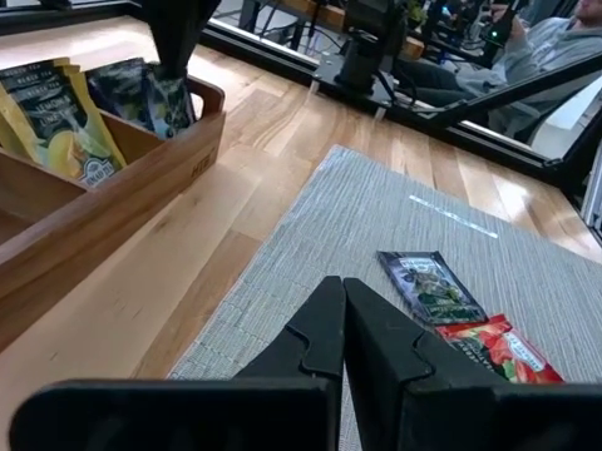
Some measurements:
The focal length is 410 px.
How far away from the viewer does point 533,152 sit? 663 mm.
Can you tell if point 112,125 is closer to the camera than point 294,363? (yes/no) No.
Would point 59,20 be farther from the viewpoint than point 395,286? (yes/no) Yes.
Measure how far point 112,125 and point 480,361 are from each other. 299 mm.
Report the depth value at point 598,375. 300 mm.
